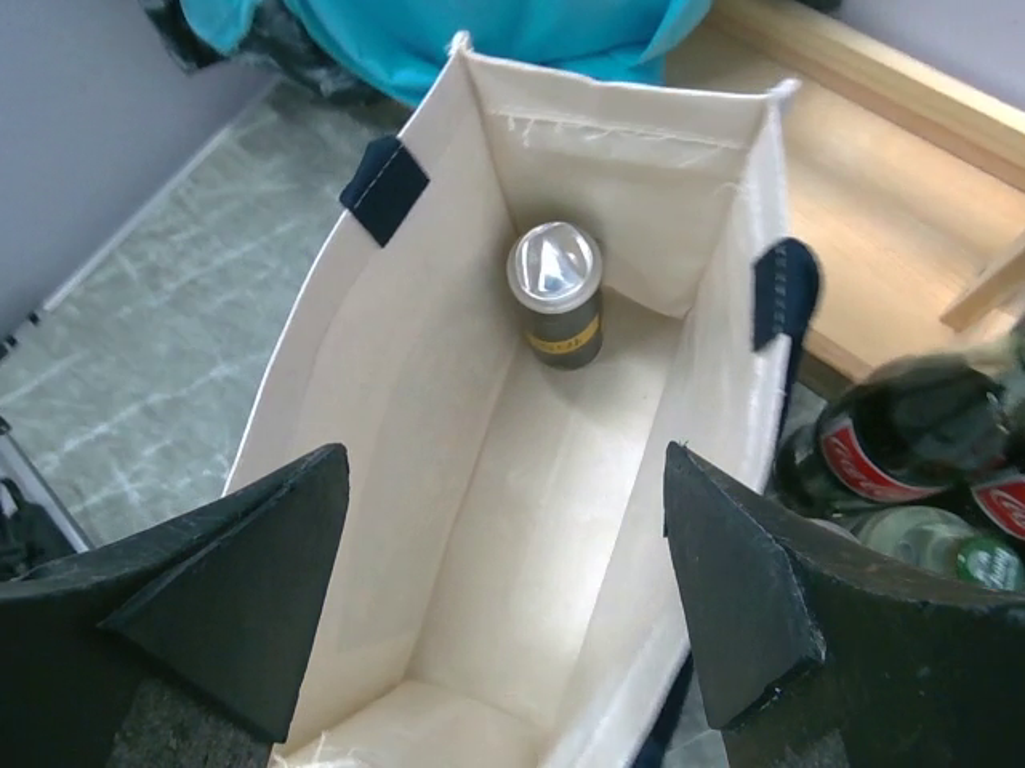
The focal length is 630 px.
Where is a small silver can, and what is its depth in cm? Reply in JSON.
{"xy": [553, 268], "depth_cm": 35.9}
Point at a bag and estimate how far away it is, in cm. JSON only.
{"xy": [503, 631], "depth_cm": 44.6}
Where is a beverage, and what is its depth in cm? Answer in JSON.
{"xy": [923, 424], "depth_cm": 25.2}
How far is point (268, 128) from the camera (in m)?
0.614
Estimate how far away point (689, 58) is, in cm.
54.8
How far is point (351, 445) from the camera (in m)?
0.314
